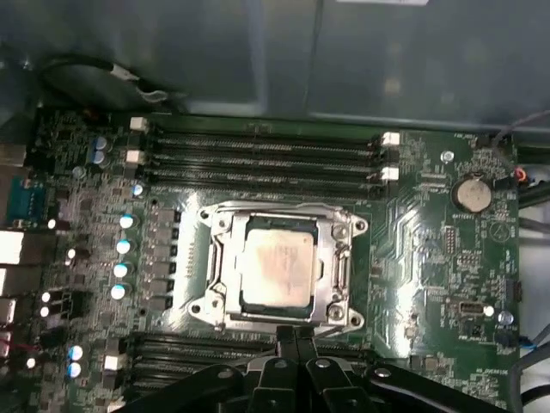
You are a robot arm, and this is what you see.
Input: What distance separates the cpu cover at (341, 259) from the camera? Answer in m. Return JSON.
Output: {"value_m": 0.197}
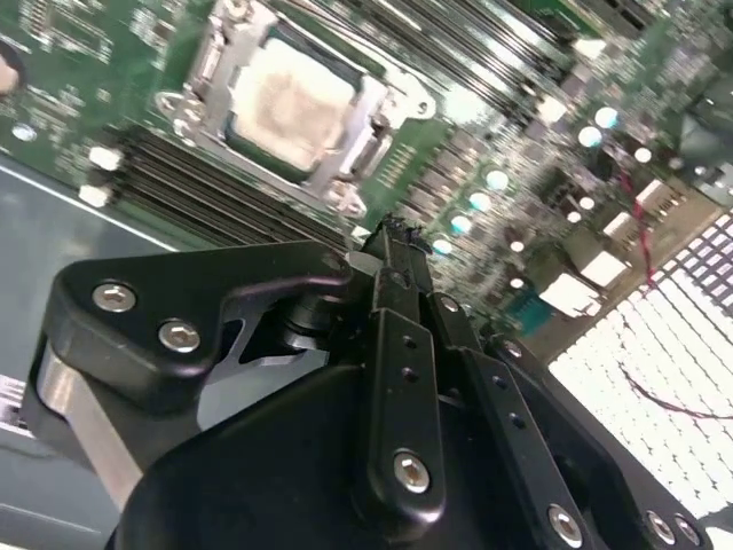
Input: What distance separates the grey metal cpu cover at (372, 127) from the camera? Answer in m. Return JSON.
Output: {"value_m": 0.194}
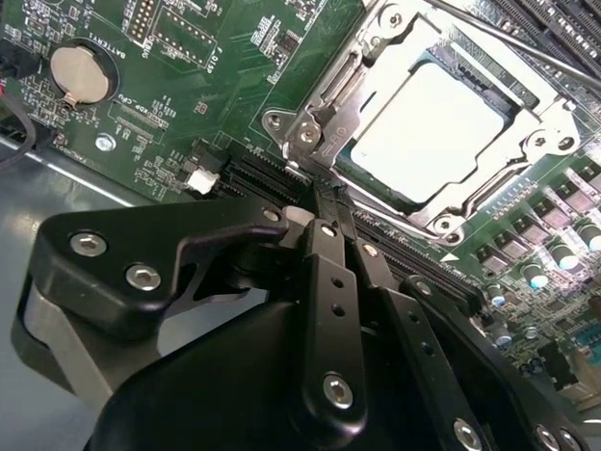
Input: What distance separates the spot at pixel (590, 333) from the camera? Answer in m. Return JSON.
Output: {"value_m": 0.200}
